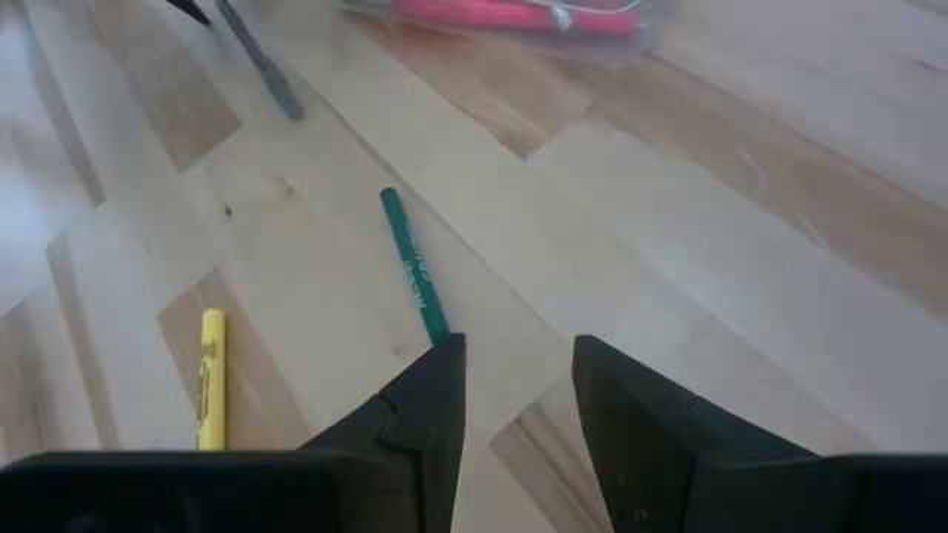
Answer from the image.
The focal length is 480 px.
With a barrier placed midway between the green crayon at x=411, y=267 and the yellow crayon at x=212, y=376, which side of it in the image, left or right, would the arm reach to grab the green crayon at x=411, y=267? right
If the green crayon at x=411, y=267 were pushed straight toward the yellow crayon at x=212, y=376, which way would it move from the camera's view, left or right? left
